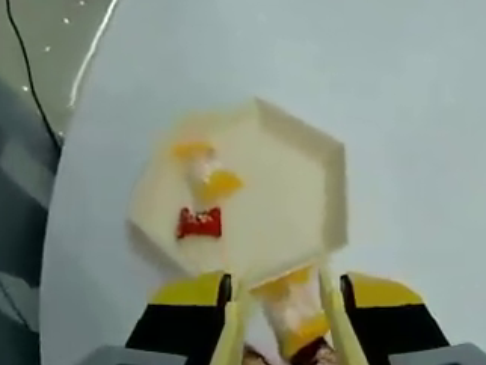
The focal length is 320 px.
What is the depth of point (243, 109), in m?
0.367
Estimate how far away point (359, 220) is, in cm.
31.4
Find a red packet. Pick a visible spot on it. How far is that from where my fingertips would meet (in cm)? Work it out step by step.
Where the fingertips would meet: pixel (314, 266), depth ≈ 12.8 cm
Red packet: pixel (199, 222), depth ≈ 27.7 cm
Forward = object depth - fingertip depth = 27.7 - 12.8 = 14.9 cm
Right of the fingertips ≈ -9.2 cm
Down from the fingertips ≈ 2.4 cm
Total distance = √(forward² + right² + down²) = √(14.9² + (-9.2)² + 2.4²) = 17.7 cm
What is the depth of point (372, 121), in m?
0.414
